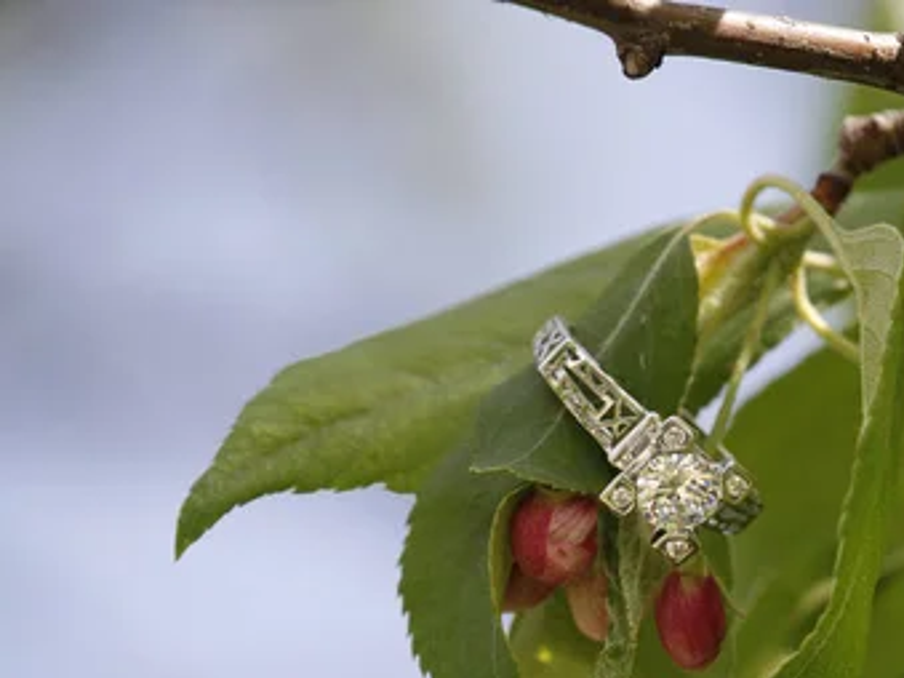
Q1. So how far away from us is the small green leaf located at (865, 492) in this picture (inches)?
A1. 9.3 inches.

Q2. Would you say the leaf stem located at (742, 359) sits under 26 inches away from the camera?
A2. Yes.

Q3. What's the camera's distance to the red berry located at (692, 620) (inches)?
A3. 10.1 inches.

